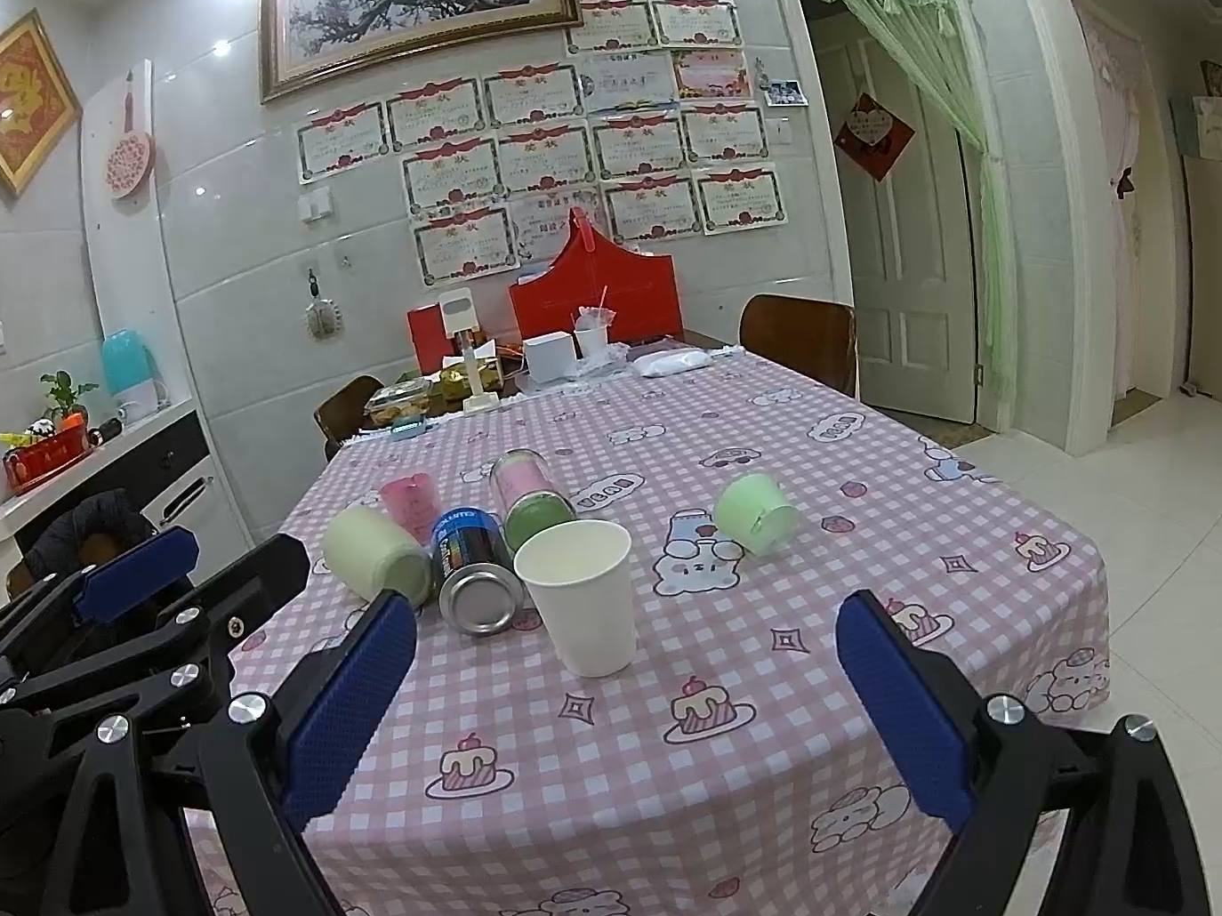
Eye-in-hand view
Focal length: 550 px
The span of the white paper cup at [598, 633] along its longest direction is 4.1 inches.
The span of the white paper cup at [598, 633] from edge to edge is 2.4 inches.
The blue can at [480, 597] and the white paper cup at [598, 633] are 4.2 inches apart.
